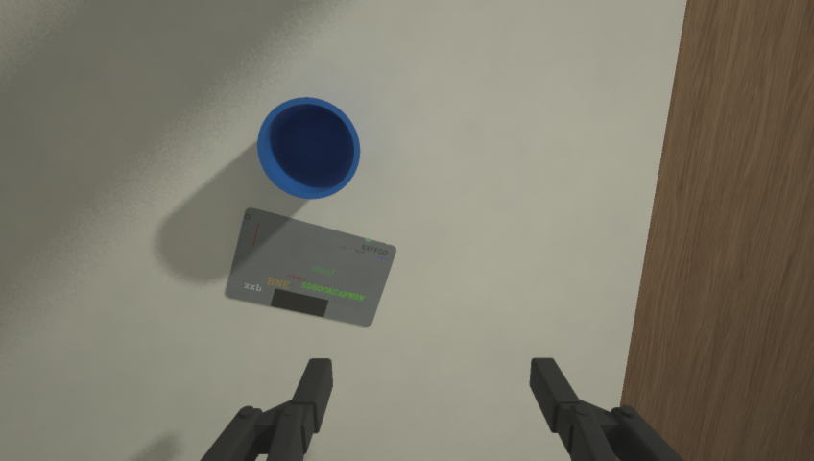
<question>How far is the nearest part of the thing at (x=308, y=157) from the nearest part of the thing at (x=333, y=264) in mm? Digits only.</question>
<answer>25</answer>
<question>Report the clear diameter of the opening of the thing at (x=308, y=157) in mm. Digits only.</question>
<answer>36</answer>
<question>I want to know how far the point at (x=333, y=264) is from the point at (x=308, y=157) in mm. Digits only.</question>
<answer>62</answer>
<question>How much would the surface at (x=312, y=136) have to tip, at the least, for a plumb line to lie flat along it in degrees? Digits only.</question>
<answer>90</answer>
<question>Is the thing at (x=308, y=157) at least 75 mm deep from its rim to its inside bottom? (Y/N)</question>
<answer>N</answer>
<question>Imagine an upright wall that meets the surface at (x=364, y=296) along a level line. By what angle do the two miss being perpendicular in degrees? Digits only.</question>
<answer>0</answer>
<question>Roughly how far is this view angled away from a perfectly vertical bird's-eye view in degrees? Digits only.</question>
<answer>19</answer>
